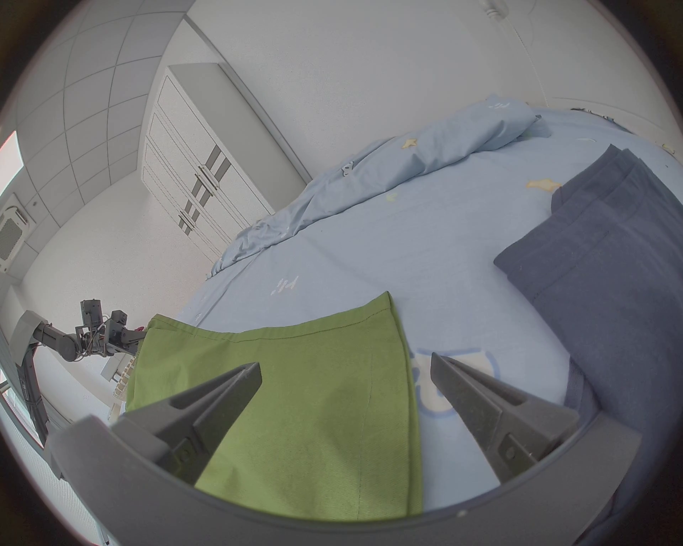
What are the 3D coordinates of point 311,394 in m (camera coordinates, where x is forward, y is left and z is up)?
(0.104, 0.018, -0.077)

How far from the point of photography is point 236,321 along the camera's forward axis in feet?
0.880

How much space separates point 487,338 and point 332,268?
6.78 inches

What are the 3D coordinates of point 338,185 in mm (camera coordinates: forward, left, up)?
(411, 3, 208)

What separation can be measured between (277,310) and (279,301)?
0.017 metres

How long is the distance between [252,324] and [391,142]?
1.626ft

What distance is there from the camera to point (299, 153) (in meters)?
1.333

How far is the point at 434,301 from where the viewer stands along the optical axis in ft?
0.361

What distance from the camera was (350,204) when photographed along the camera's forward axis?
37.9 centimetres

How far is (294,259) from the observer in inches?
12.76

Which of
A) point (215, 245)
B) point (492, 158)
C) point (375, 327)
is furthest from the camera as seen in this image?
point (215, 245)

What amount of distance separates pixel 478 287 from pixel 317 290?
15.1cm

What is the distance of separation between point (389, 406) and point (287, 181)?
155.0 cm

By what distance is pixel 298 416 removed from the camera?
0.096 metres

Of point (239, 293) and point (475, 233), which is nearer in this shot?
point (475, 233)

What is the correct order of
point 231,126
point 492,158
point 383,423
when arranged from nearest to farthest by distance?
point 383,423 → point 492,158 → point 231,126

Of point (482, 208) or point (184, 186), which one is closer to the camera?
point (482, 208)

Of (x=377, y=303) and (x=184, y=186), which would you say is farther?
(x=184, y=186)

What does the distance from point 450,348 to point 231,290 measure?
1.578 feet

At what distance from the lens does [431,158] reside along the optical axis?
0.917 ft

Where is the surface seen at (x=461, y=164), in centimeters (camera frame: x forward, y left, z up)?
(24.6, -20.3, 18.2)

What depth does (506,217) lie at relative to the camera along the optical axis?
118mm

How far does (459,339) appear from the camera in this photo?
8.4cm
